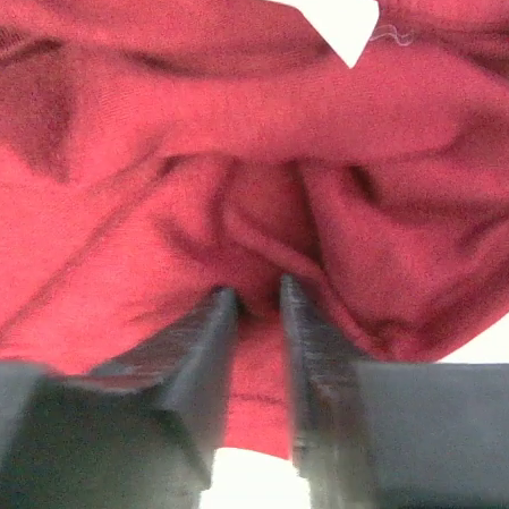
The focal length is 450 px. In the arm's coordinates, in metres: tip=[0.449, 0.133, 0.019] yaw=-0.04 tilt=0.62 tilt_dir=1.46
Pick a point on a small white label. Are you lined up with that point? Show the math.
Small white label: at (345, 16)
Going straight down, the gripper lands at: (258, 289)
Offset right in the image ≈ 0.021 m
Offset up in the image ≈ 0.079 m
Image right, in the arm's axes = (cos(yaw), sin(yaw)) = (cos(-0.04), sin(-0.04)) = (0.999, -0.040)
Image up, in the arm's axes = (-sin(yaw), cos(yaw)) = (0.040, 0.999)
Move = offset right * image right + offset up * image up = 0.021 * (0.999, -0.040) + 0.079 * (0.040, 0.999) = (0.024, 0.078) m
New position = tip + move = (0.449, 0.133) + (0.024, 0.078) = (0.473, 0.211) m
Distance to move = sqrt(0.024^2 + 0.078^2) = 0.082 m
Lined up (within 0.02 m)? 0.082 >= 0.02, so no
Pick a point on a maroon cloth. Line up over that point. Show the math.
Maroon cloth: at (133, 137)
Going straight down, the gripper lands at: (258, 289)
Offset right in the image ≈ -0.033 m
Offset up in the image ≈ 0.051 m
Image right, in the arm's axes = (cos(yaw), sin(yaw)) = (cos(-0.04), sin(-0.04)) = (0.999, -0.040)
Image up, in the arm's axes = (-sin(yaw), cos(yaw)) = (0.040, 0.999)
Move = offset right * image right + offset up * image up = -0.033 * (0.999, -0.040) + 0.051 * (0.040, 0.999) = (-0.031, 0.052) m
New position = tip + move = (0.449, 0.133) + (-0.031, 0.052) = (0.418, 0.185) m
Distance to move = sqrt((-0.031)^2 + 0.052^2) = 0.061 m
Lined up before moving (within 0.02 m)? 0.061 >= 0.02, so no
